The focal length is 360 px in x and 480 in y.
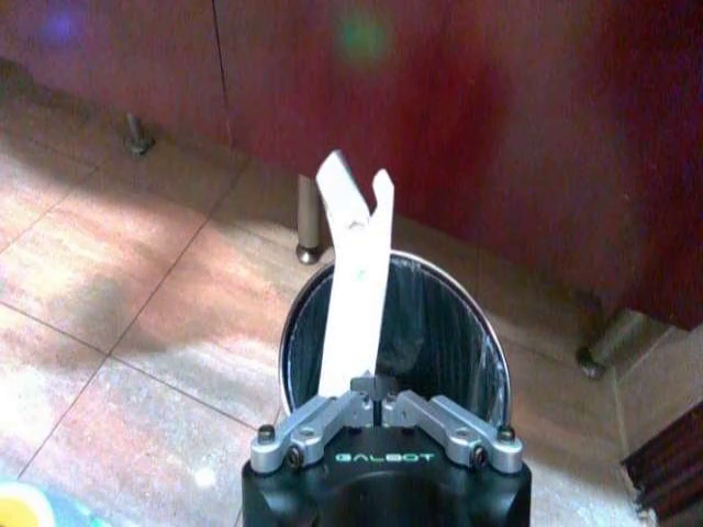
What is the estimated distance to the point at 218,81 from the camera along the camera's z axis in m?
0.60

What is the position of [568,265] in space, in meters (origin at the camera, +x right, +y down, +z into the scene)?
(0.340, -0.009, 0.571)

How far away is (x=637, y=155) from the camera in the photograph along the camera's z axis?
0.46 meters

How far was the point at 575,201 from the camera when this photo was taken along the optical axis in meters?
0.52

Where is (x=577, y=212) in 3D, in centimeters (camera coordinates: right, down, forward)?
(32.5, -6.6, 52.3)

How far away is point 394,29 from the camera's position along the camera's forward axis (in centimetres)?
47.7

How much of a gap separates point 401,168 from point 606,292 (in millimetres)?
363

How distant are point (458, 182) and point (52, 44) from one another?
78.7cm

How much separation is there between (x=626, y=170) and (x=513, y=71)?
183 mm

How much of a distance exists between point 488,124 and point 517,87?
2.01 inches

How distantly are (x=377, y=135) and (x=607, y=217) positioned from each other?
1.143 ft

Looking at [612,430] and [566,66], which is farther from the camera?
[612,430]

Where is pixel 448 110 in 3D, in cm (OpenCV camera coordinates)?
(13.3, -17.3, 50.9)

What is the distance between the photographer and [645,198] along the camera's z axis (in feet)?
1.58

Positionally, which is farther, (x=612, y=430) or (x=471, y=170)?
(x=612, y=430)

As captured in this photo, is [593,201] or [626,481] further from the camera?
[626,481]

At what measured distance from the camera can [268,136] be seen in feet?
2.07

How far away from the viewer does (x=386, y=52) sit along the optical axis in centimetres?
49.6

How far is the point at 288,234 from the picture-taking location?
901 millimetres

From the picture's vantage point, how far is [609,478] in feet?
2.19

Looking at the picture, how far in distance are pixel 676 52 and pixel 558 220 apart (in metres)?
0.20
